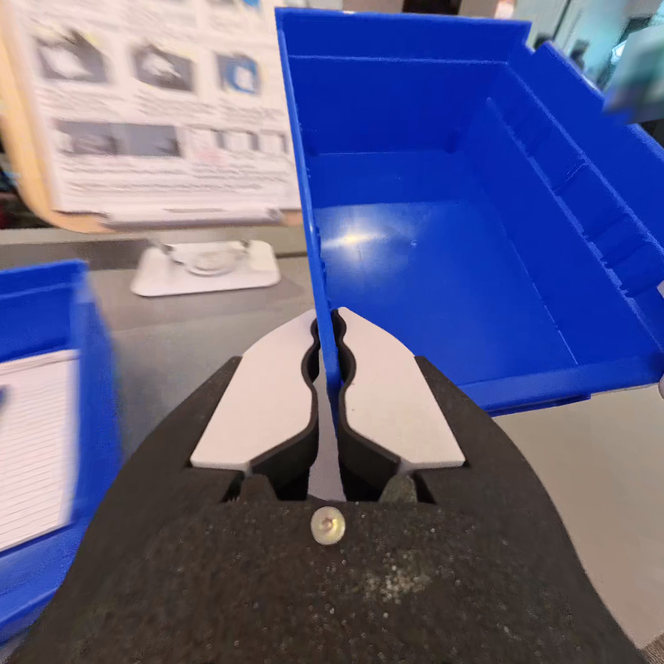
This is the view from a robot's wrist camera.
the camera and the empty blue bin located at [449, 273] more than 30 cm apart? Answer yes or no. no
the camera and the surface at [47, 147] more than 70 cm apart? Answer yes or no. no
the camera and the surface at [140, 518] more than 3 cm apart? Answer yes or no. yes
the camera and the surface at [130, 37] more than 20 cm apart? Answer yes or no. yes
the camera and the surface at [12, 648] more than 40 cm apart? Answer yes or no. no
